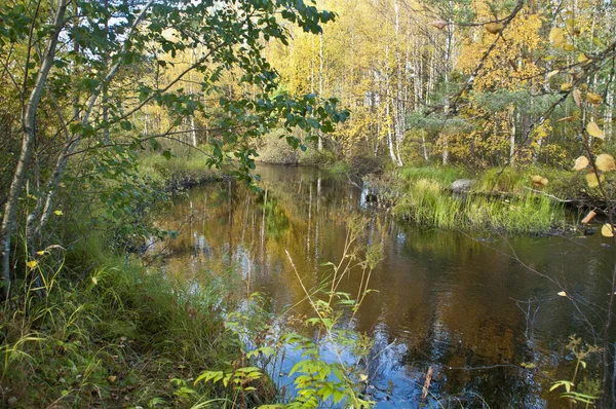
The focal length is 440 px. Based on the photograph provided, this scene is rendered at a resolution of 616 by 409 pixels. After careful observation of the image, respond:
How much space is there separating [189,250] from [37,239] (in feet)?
14.5

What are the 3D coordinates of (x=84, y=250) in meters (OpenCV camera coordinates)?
(-1.88, 0.38, 3.70)

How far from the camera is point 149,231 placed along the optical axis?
4.13m

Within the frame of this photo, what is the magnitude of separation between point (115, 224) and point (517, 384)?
390 centimetres

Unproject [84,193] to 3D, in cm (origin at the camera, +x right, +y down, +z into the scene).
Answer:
(-177, -9, 348)

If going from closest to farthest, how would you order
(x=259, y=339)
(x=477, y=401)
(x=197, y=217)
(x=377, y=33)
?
1. (x=259, y=339)
2. (x=477, y=401)
3. (x=197, y=217)
4. (x=377, y=33)

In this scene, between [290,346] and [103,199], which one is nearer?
[103,199]

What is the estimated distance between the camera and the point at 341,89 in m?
24.4

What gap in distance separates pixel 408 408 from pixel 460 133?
1378 centimetres

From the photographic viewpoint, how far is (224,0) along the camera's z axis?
9.66 ft

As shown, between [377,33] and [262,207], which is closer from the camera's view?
[262,207]

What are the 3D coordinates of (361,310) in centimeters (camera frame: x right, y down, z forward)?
(67, 132, 545)

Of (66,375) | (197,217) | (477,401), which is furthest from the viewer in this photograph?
(197,217)

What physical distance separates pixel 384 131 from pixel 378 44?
366 centimetres

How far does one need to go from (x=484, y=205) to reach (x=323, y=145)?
1699 cm

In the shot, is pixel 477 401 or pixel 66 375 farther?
pixel 477 401

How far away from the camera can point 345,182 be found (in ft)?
60.2

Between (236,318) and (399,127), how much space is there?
15.4 m

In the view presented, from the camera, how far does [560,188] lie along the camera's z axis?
1121 cm

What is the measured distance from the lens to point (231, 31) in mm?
3084

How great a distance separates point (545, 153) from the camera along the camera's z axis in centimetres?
1571

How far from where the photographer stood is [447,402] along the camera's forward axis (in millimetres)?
3678

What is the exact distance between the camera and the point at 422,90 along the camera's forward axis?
2120 centimetres
